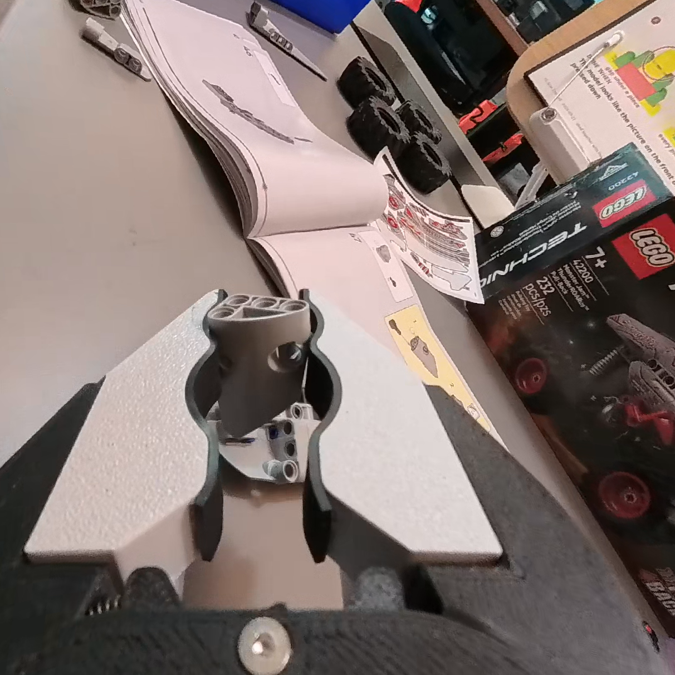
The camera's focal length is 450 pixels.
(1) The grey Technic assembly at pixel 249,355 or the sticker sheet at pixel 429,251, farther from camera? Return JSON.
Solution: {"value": "sticker sheet"}
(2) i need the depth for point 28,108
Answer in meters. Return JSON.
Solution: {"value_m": 0.167}
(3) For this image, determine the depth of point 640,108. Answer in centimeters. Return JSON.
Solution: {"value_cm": 43.5}
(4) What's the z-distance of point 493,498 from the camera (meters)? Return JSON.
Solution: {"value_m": 0.076}
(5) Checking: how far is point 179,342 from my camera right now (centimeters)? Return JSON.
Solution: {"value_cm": 10.0}
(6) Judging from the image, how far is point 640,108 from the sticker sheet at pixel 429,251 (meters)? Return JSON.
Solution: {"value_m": 0.226}
